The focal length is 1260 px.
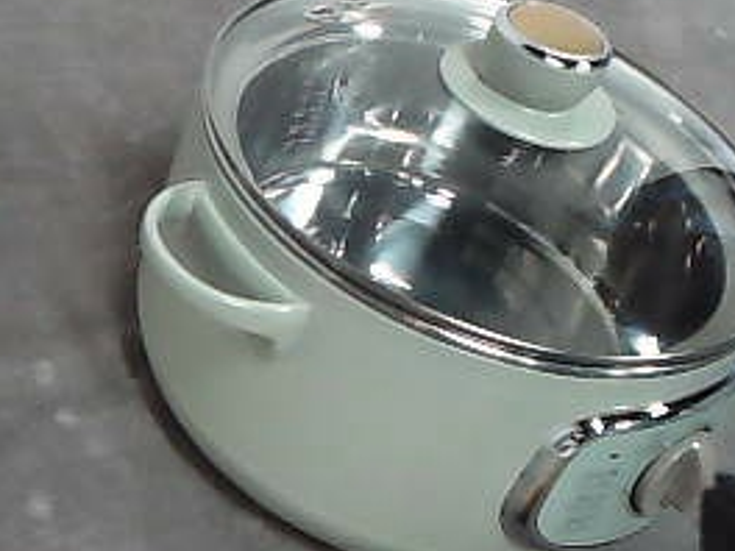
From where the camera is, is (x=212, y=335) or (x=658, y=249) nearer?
(x=212, y=335)

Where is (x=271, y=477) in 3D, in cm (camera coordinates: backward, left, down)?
(-47.1, 3.6, 7.6)

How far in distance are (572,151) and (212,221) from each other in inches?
5.38

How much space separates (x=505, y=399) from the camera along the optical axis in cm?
42.1

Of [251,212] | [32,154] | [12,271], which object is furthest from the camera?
[32,154]

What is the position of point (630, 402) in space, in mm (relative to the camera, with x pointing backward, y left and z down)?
(-435, -88, 43)

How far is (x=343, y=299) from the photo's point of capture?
1.374 ft

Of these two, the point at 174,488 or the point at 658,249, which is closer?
the point at 174,488

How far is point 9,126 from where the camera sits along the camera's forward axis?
0.64 meters

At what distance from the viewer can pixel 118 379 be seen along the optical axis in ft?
1.76

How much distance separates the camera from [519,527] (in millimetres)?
460

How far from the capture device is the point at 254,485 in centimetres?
48.0

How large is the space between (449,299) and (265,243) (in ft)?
0.56

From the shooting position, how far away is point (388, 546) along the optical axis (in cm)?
47.3

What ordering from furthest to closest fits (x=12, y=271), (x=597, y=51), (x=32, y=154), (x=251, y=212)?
(x=32, y=154) → (x=12, y=271) → (x=597, y=51) → (x=251, y=212)

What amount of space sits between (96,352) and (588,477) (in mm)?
221

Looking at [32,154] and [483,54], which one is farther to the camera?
[32,154]

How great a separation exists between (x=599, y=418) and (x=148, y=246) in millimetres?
163

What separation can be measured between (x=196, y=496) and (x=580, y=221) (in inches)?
8.86

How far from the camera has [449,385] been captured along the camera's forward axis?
419 millimetres

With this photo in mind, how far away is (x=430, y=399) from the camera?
1.392 ft

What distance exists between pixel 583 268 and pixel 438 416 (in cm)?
19.8

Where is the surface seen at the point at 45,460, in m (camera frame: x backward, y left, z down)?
(-0.493, 0.127, 0.073)
